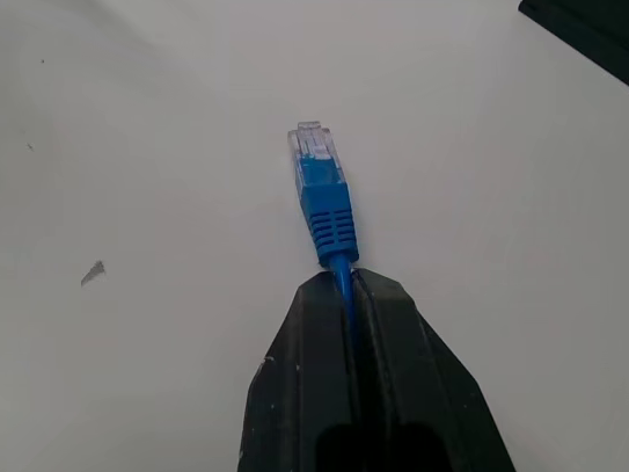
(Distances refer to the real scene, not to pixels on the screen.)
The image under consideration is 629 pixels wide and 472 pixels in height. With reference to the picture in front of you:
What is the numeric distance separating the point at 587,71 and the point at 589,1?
1.05 inches

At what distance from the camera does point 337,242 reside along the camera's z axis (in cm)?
10.5

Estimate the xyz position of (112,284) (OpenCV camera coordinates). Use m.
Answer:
(-0.048, 0.012, 0.106)

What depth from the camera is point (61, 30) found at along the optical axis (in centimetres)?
16.3

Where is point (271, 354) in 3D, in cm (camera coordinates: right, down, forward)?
(-0.7, 1.9, 7.2)

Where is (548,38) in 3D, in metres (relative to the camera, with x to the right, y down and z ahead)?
(0.099, -0.084, 0.197)

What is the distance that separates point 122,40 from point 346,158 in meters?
0.096

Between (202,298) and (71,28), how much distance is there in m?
0.126

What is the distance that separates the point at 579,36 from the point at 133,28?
17.0 centimetres

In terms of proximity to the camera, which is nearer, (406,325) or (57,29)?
(406,325)

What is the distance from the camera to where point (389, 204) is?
0.127 m

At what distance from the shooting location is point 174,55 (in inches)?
6.31

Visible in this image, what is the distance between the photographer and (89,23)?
167mm

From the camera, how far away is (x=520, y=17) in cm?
20.4

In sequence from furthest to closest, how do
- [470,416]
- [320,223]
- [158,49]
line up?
[158,49] → [320,223] → [470,416]

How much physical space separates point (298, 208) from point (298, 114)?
0.039 metres

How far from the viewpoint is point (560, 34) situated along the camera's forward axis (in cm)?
18.6

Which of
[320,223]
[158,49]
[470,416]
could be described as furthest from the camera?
[158,49]

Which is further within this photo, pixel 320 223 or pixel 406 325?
pixel 320 223

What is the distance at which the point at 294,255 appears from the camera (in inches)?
4.48

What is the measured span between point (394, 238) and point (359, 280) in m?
0.034

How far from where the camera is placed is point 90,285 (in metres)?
0.105

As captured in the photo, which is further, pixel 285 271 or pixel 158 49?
pixel 158 49
